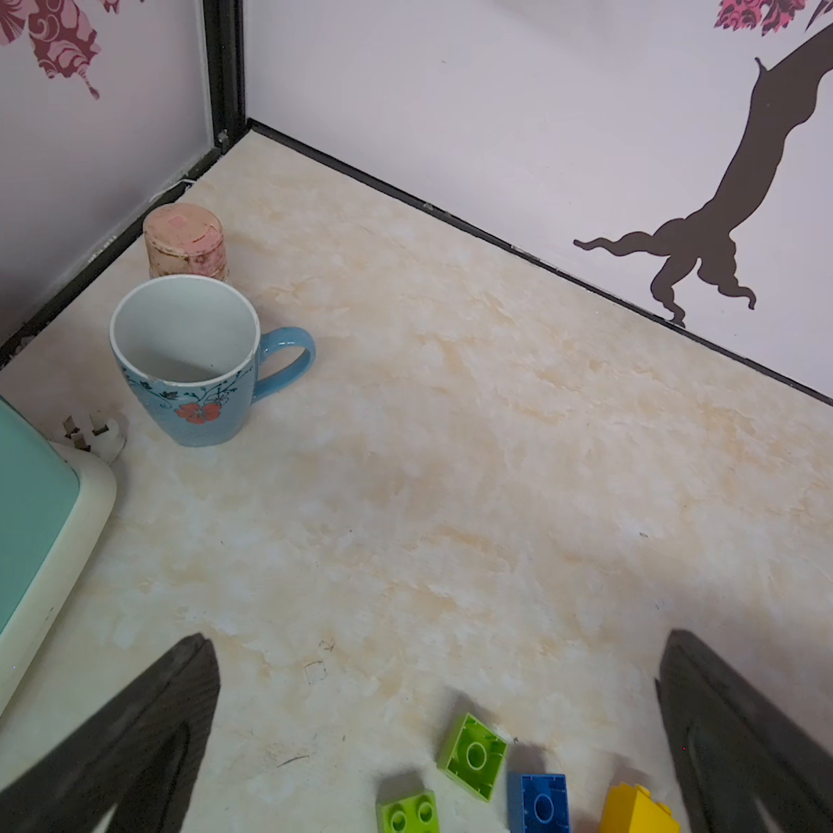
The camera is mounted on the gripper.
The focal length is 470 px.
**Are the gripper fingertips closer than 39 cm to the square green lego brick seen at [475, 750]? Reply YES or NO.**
YES

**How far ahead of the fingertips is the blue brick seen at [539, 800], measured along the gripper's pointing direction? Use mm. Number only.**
89

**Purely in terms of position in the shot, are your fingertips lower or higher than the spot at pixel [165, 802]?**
higher

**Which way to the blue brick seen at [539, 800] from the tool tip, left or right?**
right

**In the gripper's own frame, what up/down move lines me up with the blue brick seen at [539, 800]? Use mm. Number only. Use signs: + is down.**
248

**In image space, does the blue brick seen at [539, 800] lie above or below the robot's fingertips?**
below

